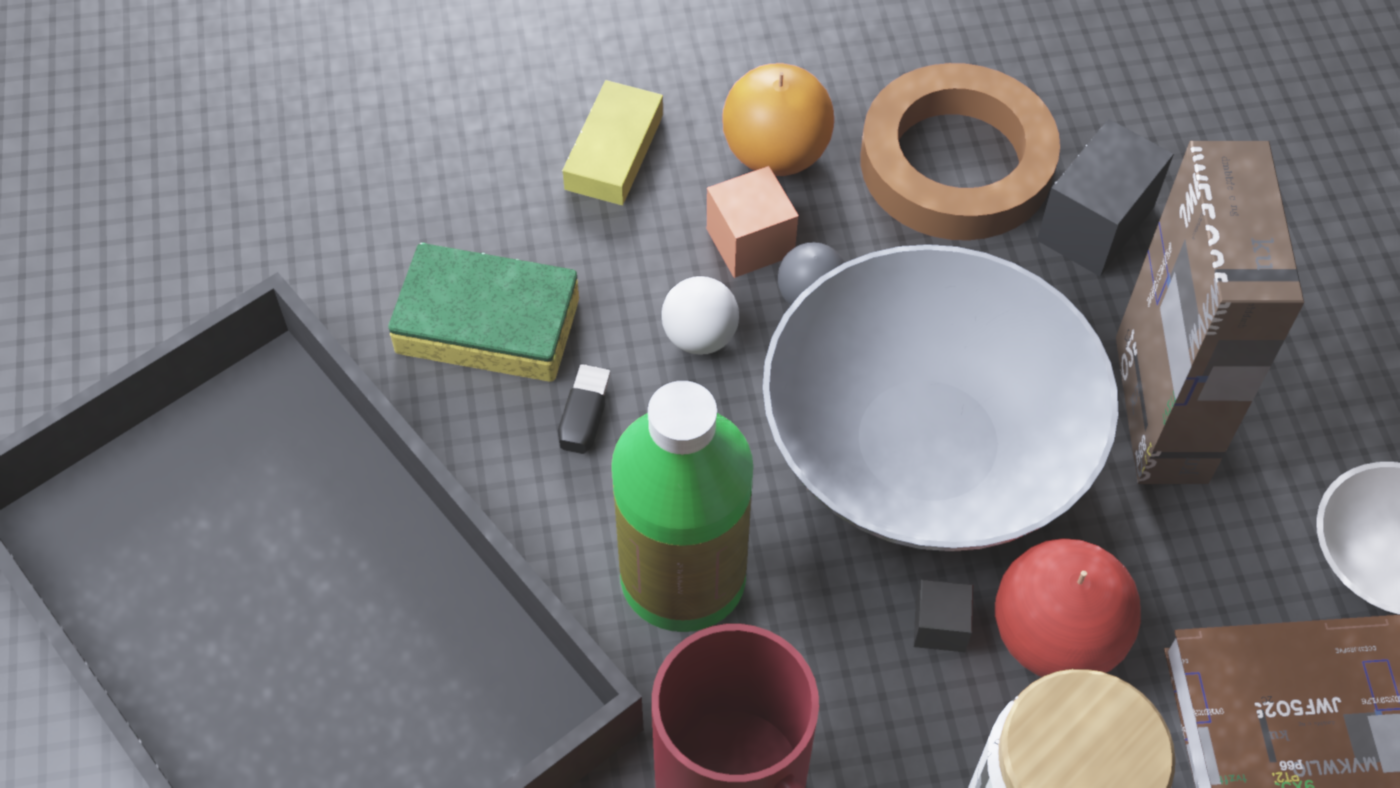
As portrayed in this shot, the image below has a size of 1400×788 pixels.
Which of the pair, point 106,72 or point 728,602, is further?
point 106,72

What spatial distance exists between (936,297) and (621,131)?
21.8 cm

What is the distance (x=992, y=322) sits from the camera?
3.190 ft

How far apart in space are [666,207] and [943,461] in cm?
23.0

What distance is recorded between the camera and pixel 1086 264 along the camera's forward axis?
1019 millimetres

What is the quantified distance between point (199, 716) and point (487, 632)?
0.15m

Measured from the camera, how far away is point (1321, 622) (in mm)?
882

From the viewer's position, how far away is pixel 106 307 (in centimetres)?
100.5

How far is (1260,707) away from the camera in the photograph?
0.86 meters

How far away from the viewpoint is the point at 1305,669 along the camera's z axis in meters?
0.87

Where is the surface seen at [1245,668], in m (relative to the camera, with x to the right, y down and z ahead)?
(0.269, 0.135, 0.869)

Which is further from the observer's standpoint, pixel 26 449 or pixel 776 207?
pixel 776 207

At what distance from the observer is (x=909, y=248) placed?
0.96m

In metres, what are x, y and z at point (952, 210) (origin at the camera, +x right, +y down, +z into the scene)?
(0.145, -0.105, 1.014)

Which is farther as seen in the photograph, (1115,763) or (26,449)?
(26,449)

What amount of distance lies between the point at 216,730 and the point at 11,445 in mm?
184

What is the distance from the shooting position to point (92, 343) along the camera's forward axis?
99.2 cm
